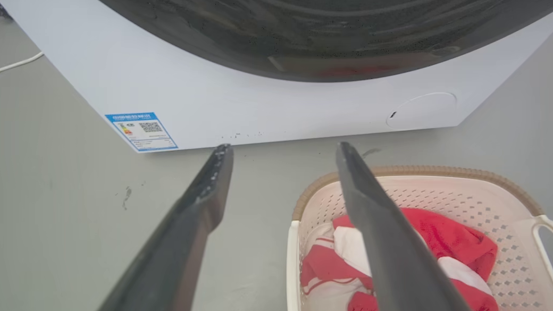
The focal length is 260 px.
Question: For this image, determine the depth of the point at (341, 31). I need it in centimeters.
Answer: 23.3 centimeters

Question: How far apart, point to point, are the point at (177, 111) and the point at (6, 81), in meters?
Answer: 0.583 meters

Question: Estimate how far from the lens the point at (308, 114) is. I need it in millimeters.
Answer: 419 millimeters

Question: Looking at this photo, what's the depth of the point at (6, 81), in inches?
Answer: 24.7 inches

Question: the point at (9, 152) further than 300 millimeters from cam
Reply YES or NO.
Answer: YES

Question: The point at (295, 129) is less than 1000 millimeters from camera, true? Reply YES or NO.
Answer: YES

